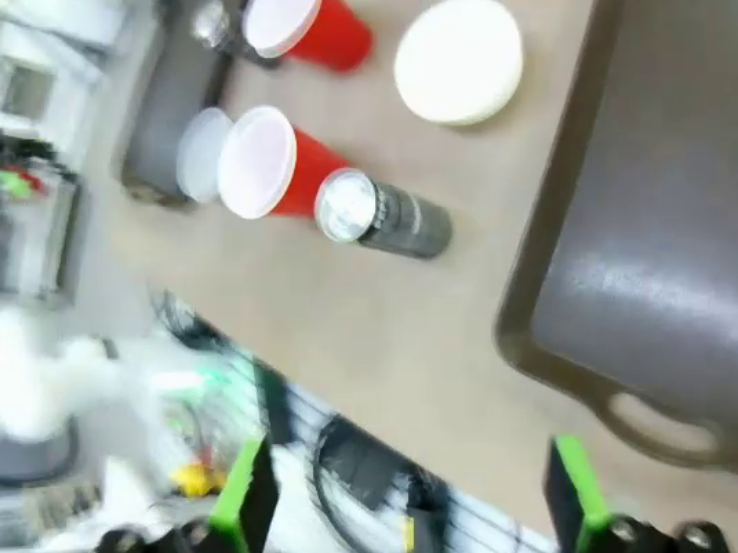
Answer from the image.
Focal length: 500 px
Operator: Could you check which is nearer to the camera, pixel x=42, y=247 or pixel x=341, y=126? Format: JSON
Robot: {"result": "pixel x=341, y=126"}
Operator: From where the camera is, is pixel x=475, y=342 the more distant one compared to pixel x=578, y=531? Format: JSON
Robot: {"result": true}
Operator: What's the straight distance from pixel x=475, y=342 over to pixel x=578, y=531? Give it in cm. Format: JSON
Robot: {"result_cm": 31.8}
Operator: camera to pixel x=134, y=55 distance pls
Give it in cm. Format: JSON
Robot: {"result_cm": 297.0}
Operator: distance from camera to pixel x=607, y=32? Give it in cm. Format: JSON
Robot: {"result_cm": 33.9}
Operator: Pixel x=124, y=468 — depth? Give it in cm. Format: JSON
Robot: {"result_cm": 105.1}
